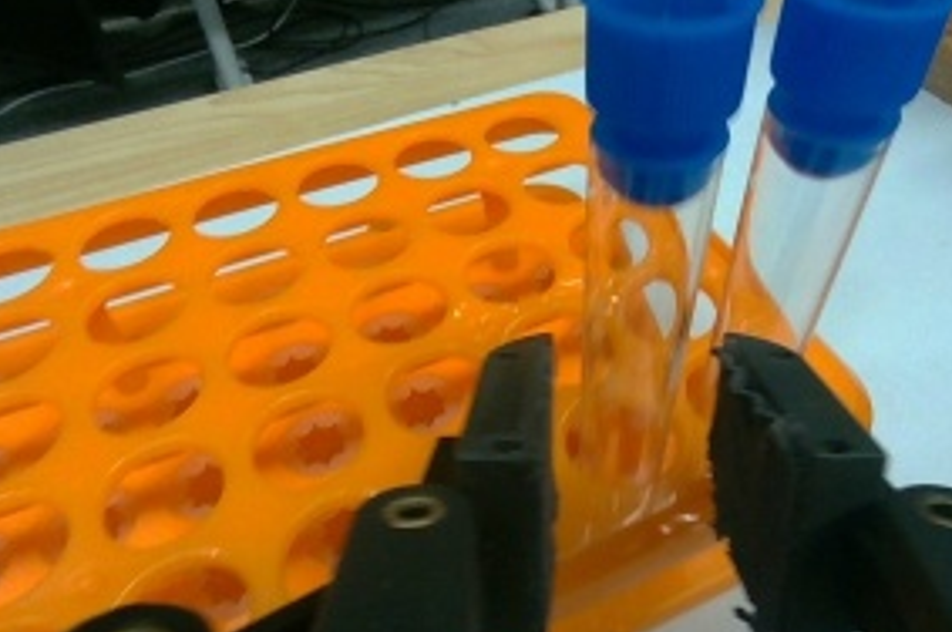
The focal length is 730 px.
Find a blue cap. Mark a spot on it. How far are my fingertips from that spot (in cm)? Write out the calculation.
Where the fingertips would meet: pixel (630, 423), depth ≈ 11.4 cm
Blue cap: pixel (671, 15), depth ≈ 6.6 cm
Ahead = object depth - fingertip depth = 6.6 - 11.4 = -4.8 cm
Right of the fingertips ≈ 0.0 cm
Down from the fingertips ≈ -4.0 cm
Distance = √(ahead² + right² + down²) = √((-4.8)² + 0.0² + (-4.0)²) = 6.2 cm
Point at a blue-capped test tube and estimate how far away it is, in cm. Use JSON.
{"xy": [862, 18], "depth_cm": 6.7}
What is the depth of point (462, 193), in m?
0.162
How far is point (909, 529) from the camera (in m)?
0.064
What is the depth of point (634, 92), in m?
0.066
